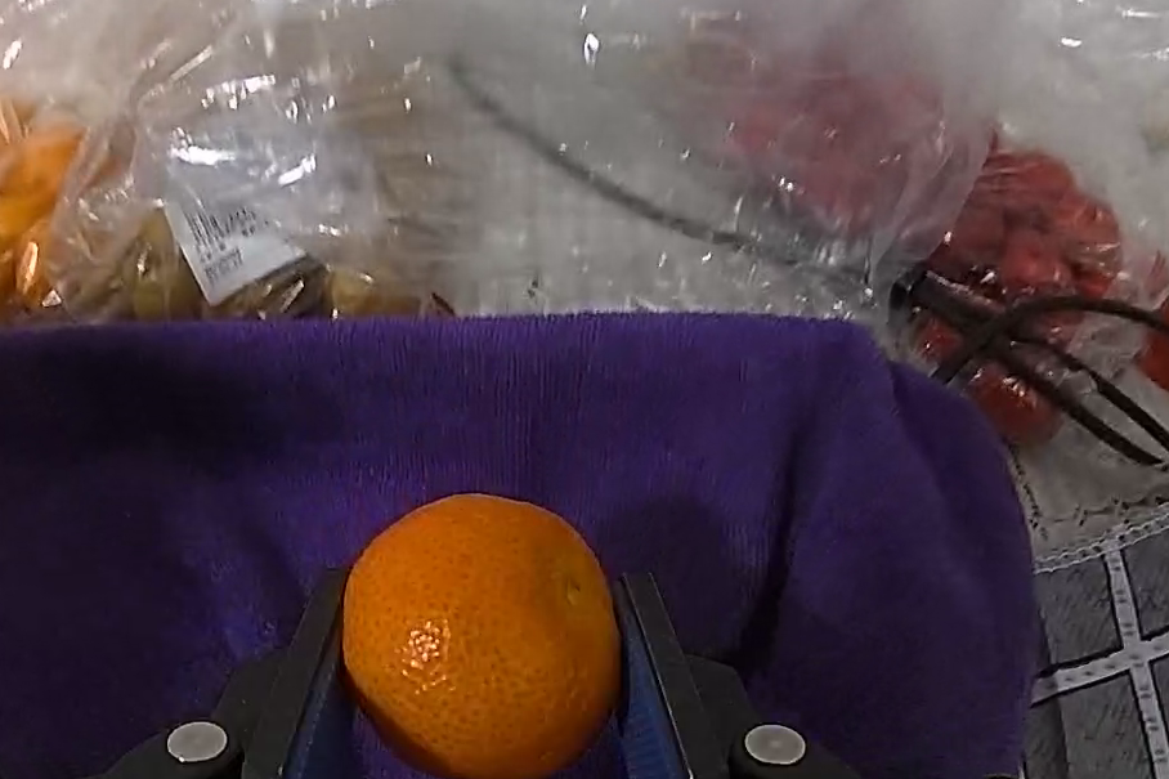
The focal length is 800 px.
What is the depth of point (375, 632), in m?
0.096
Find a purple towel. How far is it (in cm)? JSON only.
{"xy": [45, 541], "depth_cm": 17.2}
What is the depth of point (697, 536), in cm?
14.6
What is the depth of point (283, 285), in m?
0.193
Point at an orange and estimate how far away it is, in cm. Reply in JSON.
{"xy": [482, 645], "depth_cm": 9.1}
